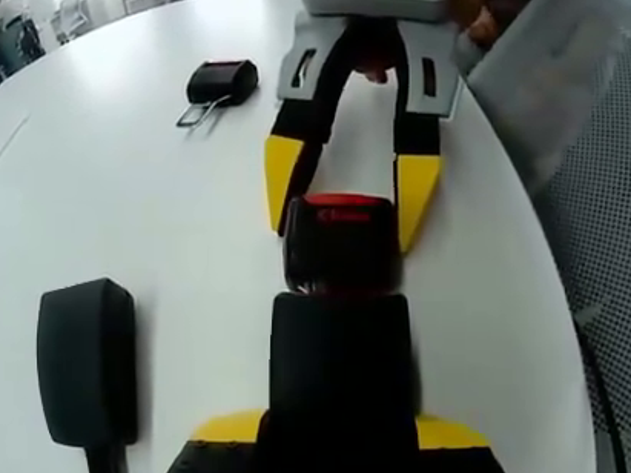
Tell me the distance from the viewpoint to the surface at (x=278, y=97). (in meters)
That's 0.160 meters.
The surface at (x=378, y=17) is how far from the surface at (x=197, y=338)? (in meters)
roughly 0.185 meters
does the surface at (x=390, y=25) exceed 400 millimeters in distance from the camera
nope
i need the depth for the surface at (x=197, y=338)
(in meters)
Its depth is about 0.133 meters.
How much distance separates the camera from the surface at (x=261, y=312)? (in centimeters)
Around 14.0 centimeters.
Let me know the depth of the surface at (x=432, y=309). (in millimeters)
The camera is 139 millimeters from the surface at (x=432, y=309).
